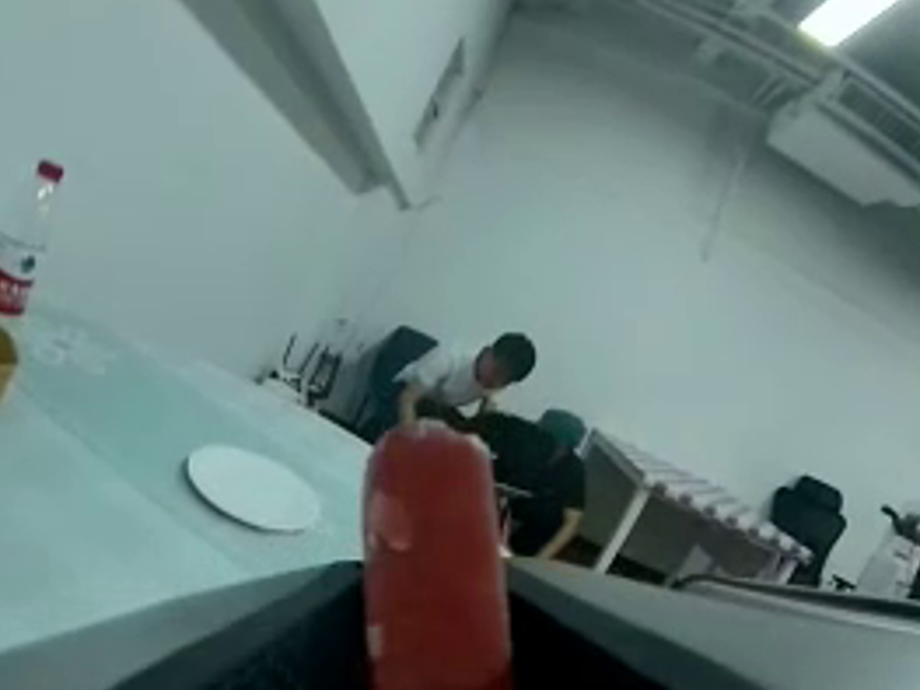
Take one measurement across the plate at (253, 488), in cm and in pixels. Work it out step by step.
Actual span ≈ 16.5 cm
Opposite edges: (187, 457), (321, 524)
Span in pixels = √((321 - 187)² + (524 - 457)²) = 150 px
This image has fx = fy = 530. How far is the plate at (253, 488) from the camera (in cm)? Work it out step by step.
Depth = focal length · actual span / span in pixels = 530 · 16.5 / 150 = 58.3 cm
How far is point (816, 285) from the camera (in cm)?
294.2
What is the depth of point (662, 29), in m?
2.891
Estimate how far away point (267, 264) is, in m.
1.828
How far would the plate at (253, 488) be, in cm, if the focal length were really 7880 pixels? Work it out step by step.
Depth = focal length · actual span / span in pixels = 7880 · 16.5 / 150 = 866.8 cm
